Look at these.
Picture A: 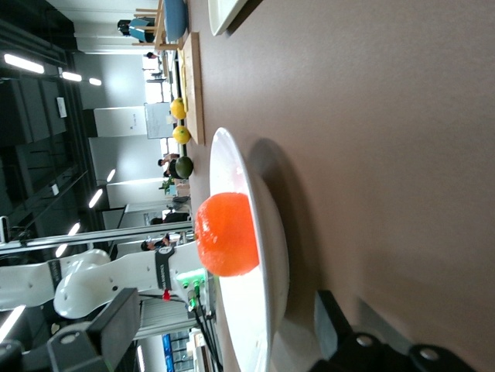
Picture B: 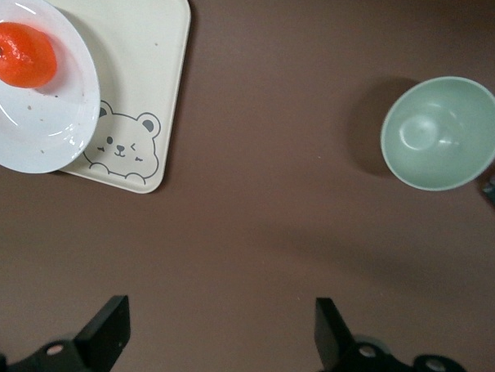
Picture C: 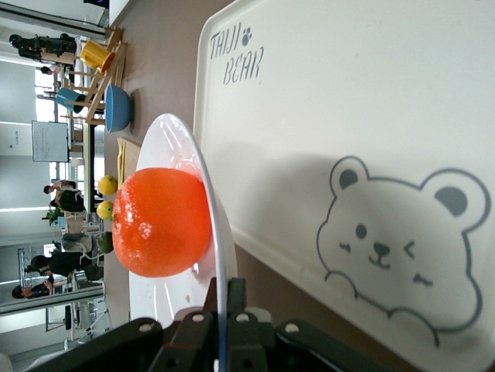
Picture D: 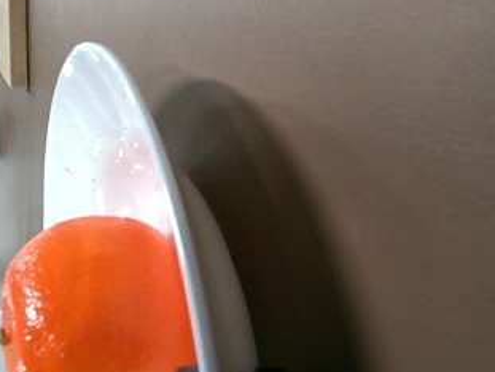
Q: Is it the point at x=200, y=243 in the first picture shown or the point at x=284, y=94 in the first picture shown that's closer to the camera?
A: the point at x=284, y=94 in the first picture shown
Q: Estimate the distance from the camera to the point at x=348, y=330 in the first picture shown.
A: 4.5 inches
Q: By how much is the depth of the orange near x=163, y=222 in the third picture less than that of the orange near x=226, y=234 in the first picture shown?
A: 2.6 inches
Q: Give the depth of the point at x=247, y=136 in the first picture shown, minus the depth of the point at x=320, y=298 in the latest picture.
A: 6.4 inches
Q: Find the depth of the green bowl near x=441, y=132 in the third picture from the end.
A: 14.6 inches
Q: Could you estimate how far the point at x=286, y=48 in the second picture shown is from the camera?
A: 14.9 inches
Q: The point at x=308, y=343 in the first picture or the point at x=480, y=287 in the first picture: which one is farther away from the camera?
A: the point at x=308, y=343 in the first picture
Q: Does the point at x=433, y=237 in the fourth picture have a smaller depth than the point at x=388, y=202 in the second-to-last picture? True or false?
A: true
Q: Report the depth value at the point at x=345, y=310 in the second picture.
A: 18.0 inches
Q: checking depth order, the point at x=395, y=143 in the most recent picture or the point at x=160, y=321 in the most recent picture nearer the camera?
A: the point at x=395, y=143 in the most recent picture
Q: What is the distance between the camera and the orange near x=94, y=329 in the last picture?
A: 7.0 inches
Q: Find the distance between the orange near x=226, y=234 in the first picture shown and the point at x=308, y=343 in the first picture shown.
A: 3.9 inches
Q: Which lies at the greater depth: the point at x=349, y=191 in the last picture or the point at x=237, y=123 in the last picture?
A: the point at x=237, y=123 in the last picture
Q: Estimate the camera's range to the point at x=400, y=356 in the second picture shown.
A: 18.3 inches
